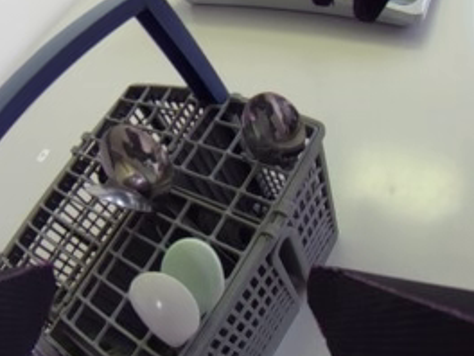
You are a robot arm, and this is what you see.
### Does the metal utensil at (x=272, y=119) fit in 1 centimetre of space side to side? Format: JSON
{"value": false}

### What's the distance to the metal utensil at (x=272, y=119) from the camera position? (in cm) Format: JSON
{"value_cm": 19.5}

